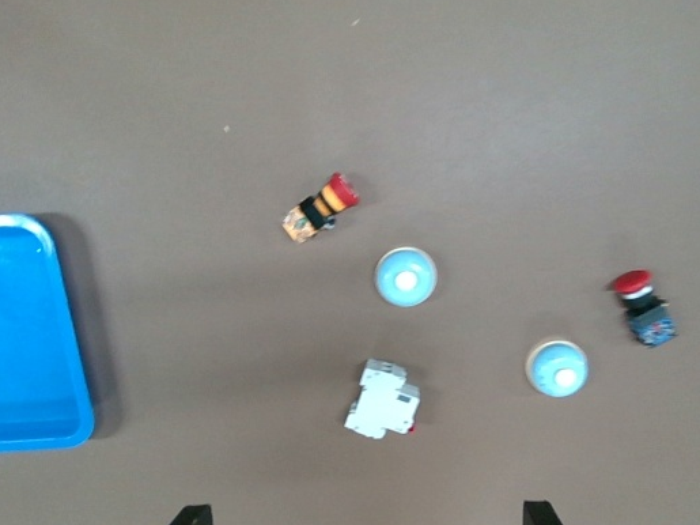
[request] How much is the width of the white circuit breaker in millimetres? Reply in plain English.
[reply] Somewhere near 62 mm.
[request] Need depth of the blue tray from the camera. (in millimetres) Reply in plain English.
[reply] Around 615 mm.
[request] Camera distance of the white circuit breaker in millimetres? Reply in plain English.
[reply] Approximately 569 mm.
